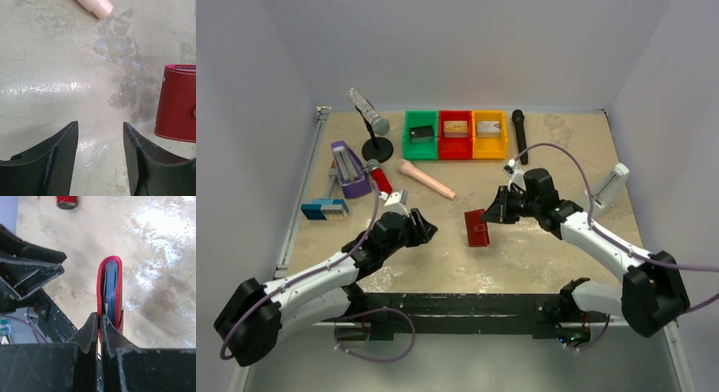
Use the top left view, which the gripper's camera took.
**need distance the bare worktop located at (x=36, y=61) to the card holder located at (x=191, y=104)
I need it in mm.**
Around 195mm.

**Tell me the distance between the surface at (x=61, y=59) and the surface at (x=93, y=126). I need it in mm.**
I get 100mm.

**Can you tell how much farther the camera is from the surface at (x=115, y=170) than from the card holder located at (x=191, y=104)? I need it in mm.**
Around 49mm deeper.

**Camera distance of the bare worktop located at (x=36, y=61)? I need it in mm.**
189mm.

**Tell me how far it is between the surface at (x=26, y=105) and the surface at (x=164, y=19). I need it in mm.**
About 308mm.

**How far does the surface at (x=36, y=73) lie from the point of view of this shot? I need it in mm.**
It's about 188mm away.

